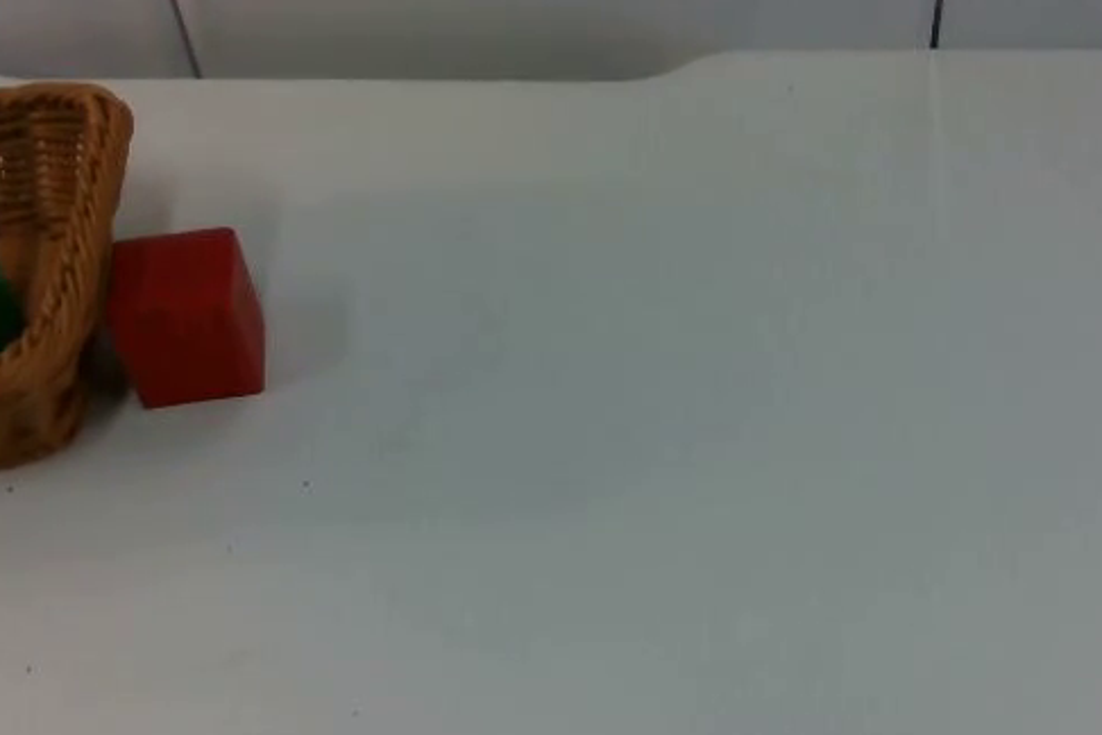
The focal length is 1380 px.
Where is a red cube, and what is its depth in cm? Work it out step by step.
Position in the image: (189, 318)
Opposite edges: (172, 235), (196, 403)
Apparent size = √((196 - 172)² + (403 - 235)²) = 170 px
True size ≈ 6.7 cm
Distance = focal length × true size / apparent size = 1380 × 6.7 / 170 = 54.4 cm
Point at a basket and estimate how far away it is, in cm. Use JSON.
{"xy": [37, 409], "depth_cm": 52.5}
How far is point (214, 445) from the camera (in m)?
0.56
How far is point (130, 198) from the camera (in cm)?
66.4
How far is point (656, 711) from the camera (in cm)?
46.5
